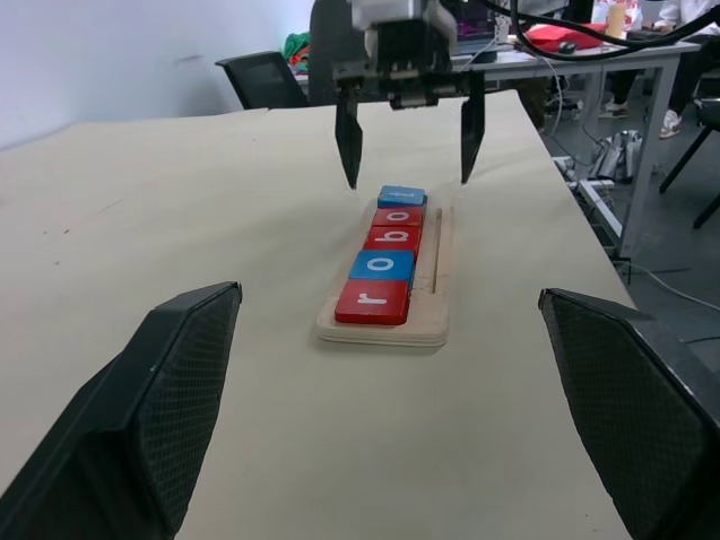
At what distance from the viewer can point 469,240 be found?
11.92 inches

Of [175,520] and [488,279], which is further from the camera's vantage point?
[488,279]

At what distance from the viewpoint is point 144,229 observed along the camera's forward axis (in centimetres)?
36.7

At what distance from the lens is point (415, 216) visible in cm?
29.4

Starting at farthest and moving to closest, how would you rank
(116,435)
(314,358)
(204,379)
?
1. (314,358)
2. (204,379)
3. (116,435)

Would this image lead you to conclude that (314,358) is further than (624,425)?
Yes

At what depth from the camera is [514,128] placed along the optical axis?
51.0 centimetres

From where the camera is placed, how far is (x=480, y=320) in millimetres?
226

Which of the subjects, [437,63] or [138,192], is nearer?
[437,63]

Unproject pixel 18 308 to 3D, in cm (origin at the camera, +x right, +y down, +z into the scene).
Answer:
(-22.1, 2.5, 28.3)

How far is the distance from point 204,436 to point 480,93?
0.280 m

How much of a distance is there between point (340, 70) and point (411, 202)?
0.328ft

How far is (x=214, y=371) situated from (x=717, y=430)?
7.8cm

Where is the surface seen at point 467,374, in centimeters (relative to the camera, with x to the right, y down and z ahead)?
(4.7, 4.6, 19.4)

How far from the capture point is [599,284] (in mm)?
236

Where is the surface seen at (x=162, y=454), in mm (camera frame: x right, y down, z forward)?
(-28, 27, 63)

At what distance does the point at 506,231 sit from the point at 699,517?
0.263 meters

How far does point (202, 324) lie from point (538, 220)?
0.935 ft

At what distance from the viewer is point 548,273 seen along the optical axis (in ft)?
0.833

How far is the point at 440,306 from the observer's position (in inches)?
8.30

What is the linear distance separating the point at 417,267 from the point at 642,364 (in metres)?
0.179

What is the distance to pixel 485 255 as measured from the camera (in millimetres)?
282

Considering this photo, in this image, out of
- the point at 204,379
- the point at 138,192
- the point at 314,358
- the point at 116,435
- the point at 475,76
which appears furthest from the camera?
the point at 138,192
